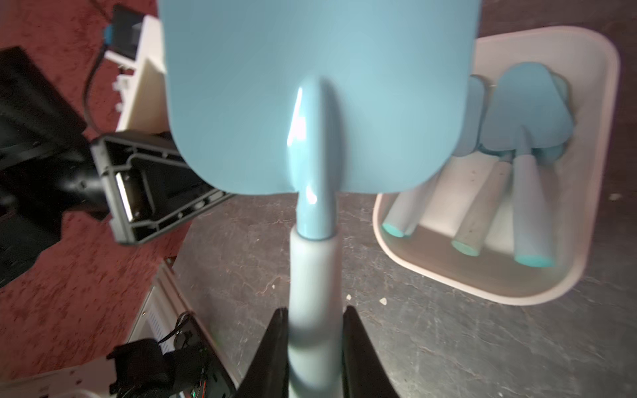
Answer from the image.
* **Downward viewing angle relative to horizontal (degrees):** 54°
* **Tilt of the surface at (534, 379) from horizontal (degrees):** 0°
